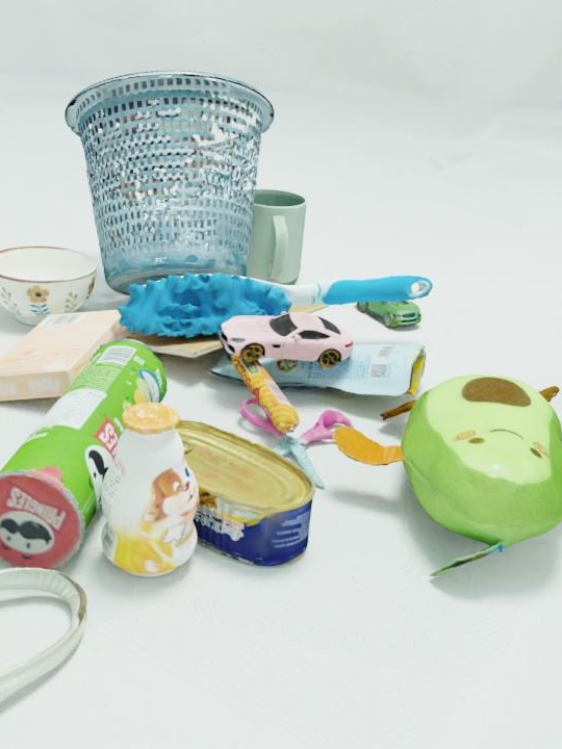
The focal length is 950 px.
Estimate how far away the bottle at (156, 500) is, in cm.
60.7
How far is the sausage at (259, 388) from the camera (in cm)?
82.5
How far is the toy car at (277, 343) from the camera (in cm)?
84.9
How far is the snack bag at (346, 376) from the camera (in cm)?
89.7
